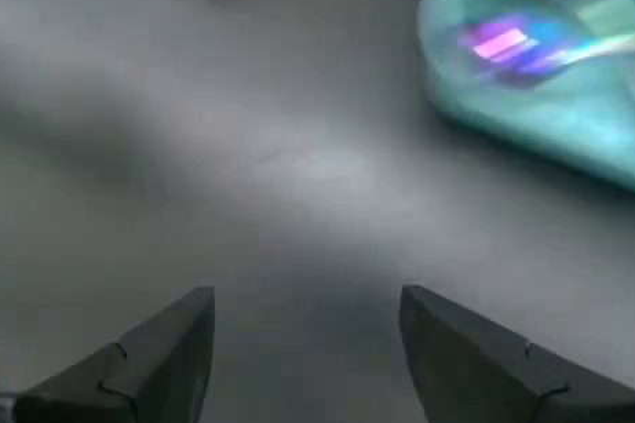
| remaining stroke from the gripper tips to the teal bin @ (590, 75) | 178mm. |
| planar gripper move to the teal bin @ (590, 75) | 179mm right, 50mm up. |
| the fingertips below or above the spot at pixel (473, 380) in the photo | Above. |
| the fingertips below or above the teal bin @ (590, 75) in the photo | Below. |
